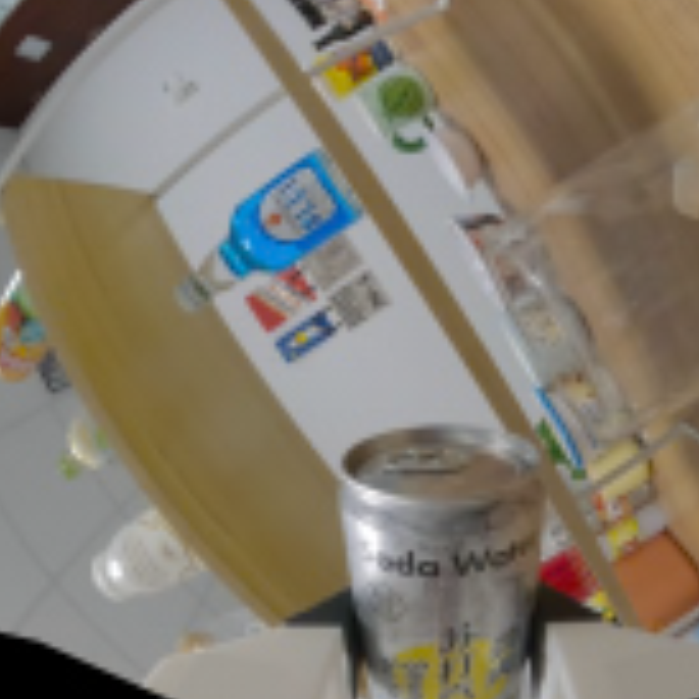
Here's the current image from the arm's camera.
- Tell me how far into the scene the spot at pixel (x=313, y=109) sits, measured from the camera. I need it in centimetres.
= 15.9
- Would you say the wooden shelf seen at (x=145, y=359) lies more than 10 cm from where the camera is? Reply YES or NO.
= YES
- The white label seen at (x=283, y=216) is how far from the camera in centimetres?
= 18.3
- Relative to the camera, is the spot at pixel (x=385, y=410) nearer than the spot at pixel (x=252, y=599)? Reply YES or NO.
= NO
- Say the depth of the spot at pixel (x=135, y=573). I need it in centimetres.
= 24.2
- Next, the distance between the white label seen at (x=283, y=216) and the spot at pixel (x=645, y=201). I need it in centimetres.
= 14.3
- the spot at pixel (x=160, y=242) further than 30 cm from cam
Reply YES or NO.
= YES
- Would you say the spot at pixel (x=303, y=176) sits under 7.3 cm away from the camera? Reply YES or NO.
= NO
